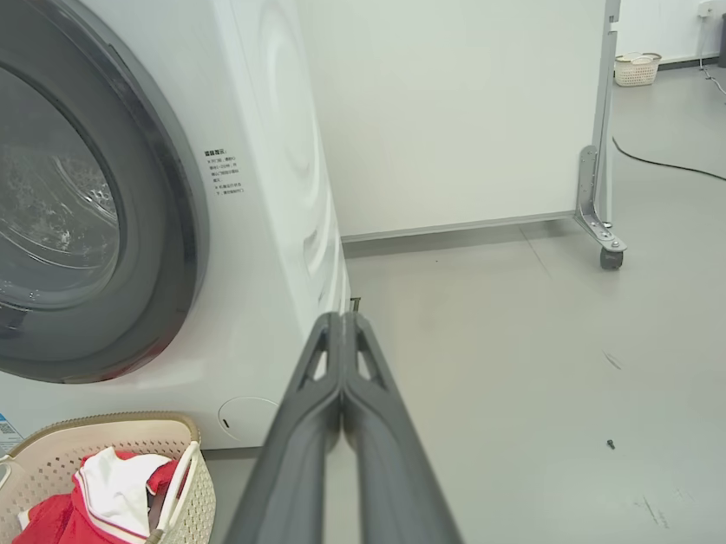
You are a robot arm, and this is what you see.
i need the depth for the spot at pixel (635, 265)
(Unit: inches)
36.8

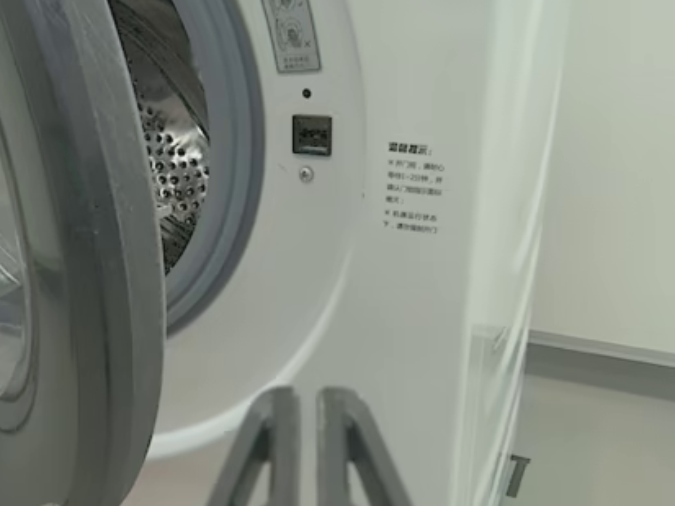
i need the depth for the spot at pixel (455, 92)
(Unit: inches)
15.6

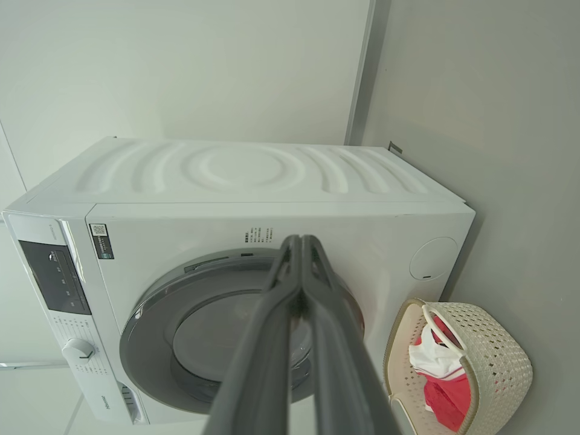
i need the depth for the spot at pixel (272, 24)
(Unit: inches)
31.8

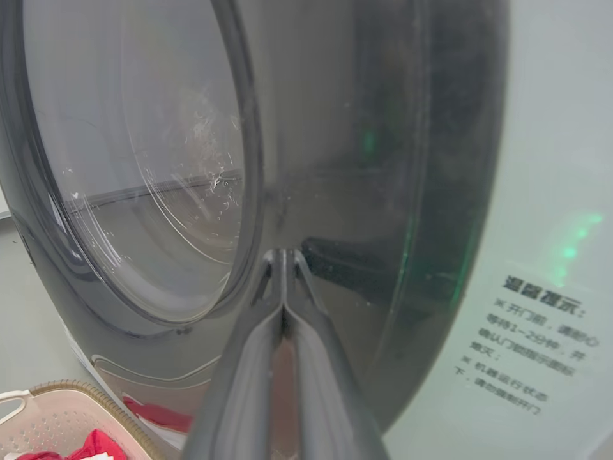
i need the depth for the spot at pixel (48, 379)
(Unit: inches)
18.6

